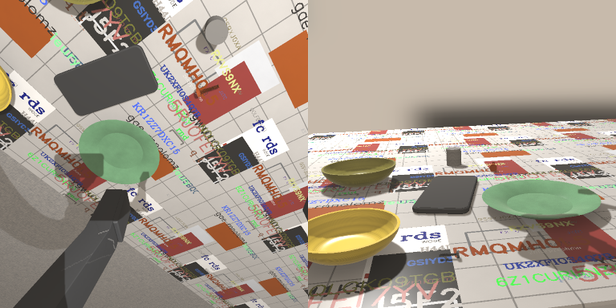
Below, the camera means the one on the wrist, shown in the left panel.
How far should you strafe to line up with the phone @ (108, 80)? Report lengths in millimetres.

Left by 141 millimetres

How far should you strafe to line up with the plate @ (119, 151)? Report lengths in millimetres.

Left by 148 millimetres

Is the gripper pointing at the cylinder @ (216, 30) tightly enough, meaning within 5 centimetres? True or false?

True

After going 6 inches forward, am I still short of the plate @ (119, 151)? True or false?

True

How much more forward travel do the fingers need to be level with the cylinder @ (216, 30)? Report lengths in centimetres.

29.3 centimetres

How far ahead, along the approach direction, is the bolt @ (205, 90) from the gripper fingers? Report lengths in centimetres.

32.0 centimetres

